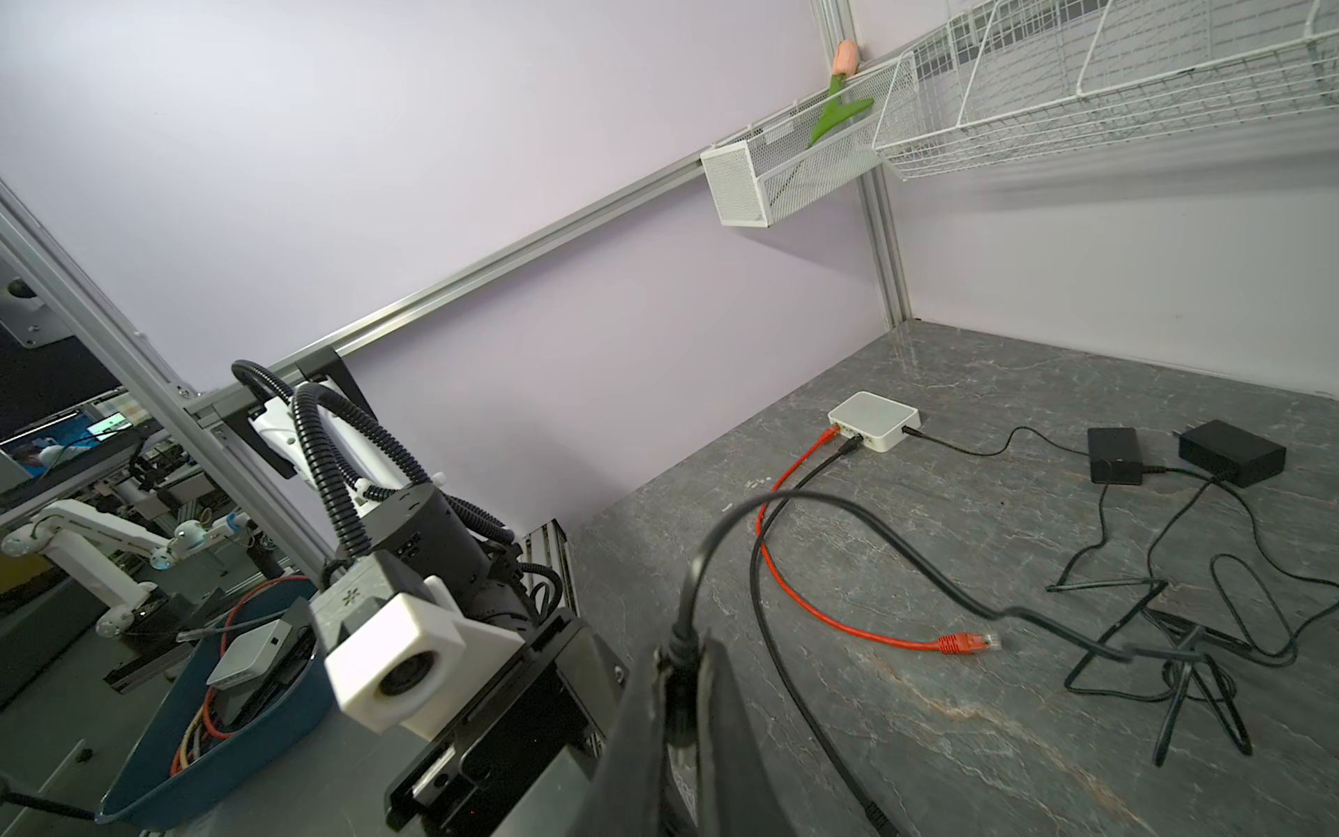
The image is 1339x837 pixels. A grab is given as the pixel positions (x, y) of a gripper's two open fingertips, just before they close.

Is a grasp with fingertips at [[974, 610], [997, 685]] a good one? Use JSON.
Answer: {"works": true}

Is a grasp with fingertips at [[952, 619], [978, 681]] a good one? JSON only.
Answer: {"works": true}

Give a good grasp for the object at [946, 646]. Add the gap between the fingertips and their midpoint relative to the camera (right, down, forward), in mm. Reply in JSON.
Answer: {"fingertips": [[960, 628], [976, 670]], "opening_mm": 34, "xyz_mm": [230, 182, 371]}

